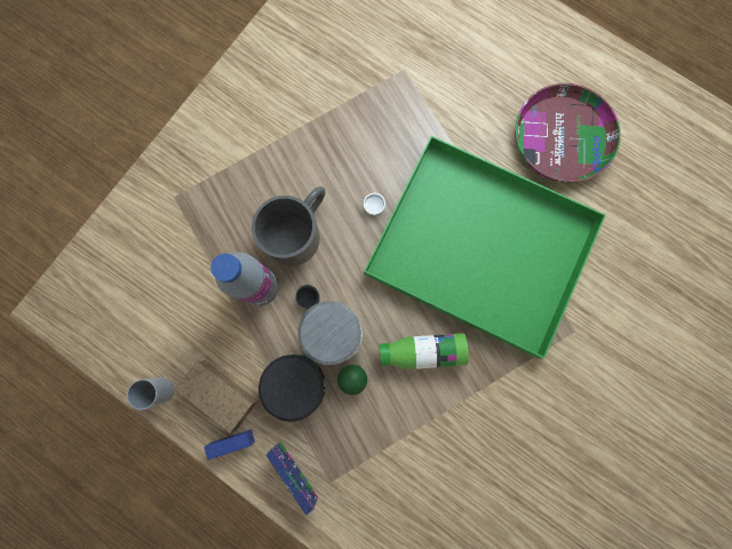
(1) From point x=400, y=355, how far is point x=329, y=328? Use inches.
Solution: 4.6
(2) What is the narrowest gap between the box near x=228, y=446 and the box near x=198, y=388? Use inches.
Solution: 0.2
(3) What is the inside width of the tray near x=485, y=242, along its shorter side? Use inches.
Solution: 8.3
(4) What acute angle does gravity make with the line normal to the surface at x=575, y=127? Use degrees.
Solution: 0
